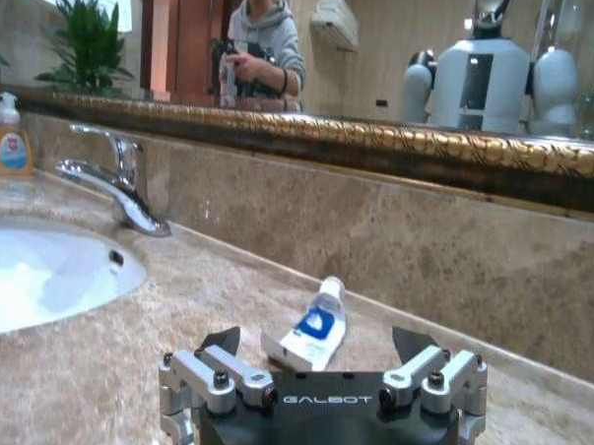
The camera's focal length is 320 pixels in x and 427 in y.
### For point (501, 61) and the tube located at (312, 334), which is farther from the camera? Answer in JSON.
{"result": "point (501, 61)"}

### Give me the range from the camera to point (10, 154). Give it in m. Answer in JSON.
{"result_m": 0.851}

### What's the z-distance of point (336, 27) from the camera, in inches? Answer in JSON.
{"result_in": 91.7}

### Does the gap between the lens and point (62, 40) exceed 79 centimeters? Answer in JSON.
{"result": true}

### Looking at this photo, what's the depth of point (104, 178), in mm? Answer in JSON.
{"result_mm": 535}

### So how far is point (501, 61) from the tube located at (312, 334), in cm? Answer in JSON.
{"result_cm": 105.3}

